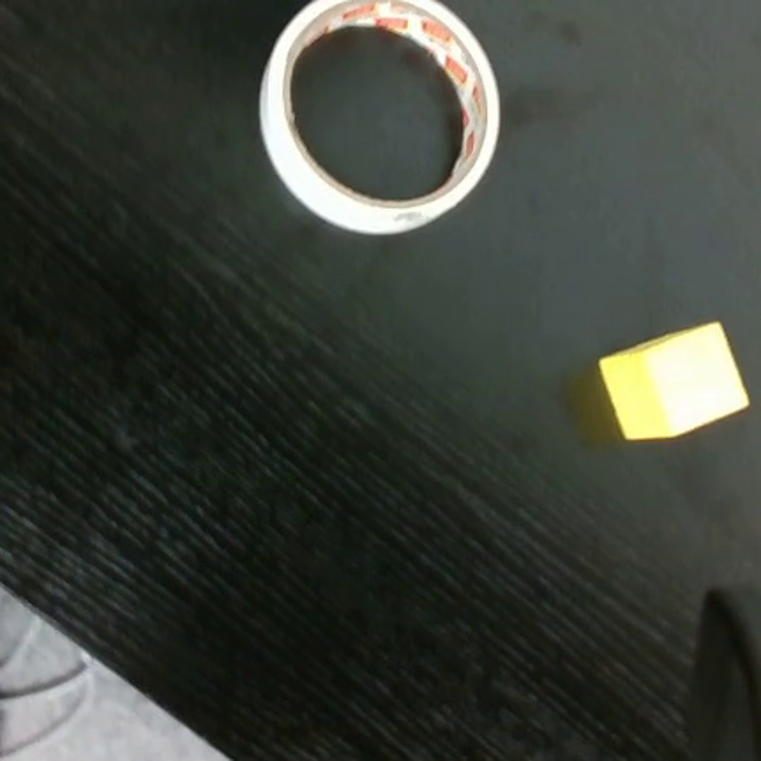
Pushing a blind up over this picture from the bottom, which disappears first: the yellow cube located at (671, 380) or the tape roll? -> the yellow cube
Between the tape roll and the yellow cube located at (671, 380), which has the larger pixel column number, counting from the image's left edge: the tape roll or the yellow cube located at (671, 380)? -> the yellow cube
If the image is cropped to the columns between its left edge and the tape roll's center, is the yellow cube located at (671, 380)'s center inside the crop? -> no
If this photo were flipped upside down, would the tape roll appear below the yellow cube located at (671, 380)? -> yes
